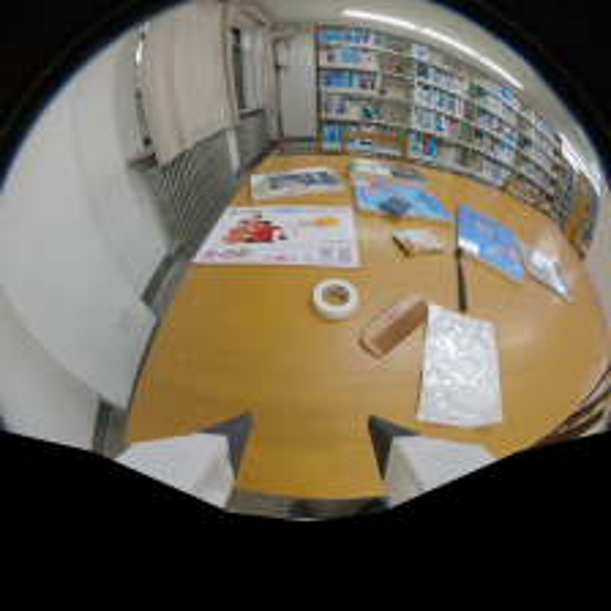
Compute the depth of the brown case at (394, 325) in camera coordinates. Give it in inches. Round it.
~13 in
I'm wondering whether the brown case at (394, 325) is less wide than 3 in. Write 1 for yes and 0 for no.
1
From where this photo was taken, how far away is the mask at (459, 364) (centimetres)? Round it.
~27 cm
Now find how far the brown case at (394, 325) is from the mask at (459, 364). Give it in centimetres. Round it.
~11 cm
